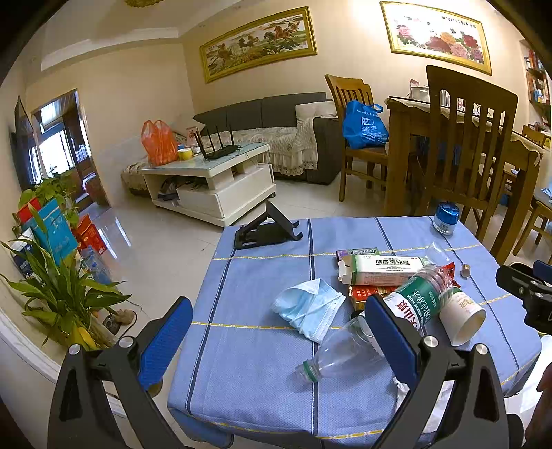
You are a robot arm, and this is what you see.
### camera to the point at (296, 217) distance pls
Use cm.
About 137.4 cm.

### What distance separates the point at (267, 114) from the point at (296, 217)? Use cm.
About 157.6 cm, straight-line.

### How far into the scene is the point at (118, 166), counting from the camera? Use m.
That's 2.188 m.

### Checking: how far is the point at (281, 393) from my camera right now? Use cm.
Somewhere near 20.2 cm.

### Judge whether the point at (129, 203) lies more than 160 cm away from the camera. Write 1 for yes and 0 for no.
1

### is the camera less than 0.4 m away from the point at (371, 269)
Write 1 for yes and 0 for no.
1

